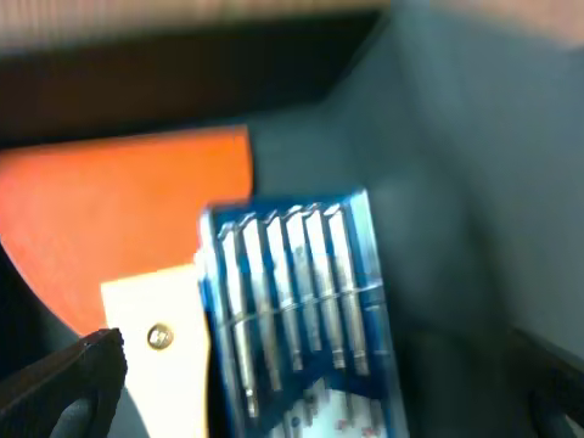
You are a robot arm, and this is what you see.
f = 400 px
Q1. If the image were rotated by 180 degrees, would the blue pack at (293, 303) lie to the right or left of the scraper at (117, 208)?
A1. Left

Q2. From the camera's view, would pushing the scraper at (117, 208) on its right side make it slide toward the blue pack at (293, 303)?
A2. No

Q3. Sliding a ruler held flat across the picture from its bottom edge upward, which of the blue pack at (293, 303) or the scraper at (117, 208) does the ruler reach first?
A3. The blue pack

